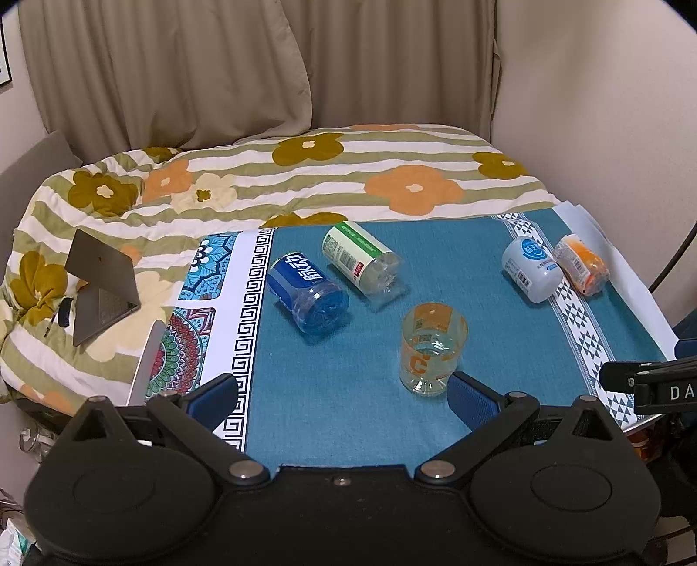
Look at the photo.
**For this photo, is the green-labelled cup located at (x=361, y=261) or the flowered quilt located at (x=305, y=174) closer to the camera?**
green-labelled cup

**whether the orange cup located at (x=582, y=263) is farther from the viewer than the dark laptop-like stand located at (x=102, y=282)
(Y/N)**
N

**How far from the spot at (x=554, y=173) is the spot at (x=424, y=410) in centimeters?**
116.3

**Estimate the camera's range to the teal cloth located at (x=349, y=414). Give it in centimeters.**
31.3

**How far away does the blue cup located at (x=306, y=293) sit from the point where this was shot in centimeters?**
34.1

